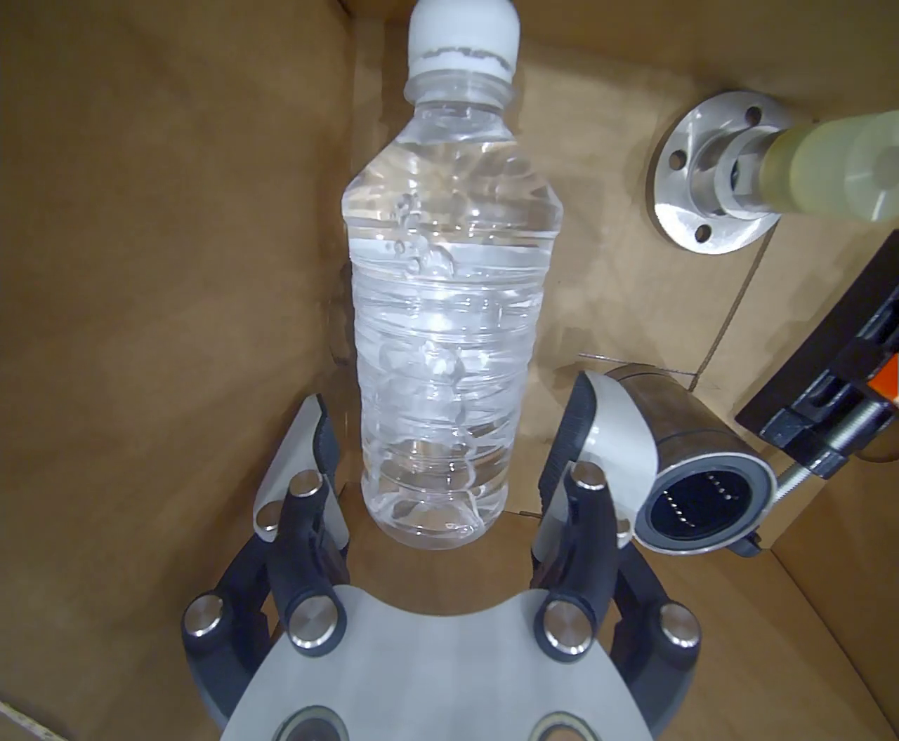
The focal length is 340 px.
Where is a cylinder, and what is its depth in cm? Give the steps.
Pixel: (713, 490)
Edge pixels: (685, 388), (712, 549)
Size in pixels = √((712 − 685)² + (549 − 388)²) = 163 px
Real size ≈ 6.6 cm
Depth = focal length × real size / size in pixels = 340 × 6.6 / 163 = 13.8 cm
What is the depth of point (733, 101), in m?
0.110
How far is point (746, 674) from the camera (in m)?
0.146
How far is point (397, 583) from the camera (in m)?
0.174
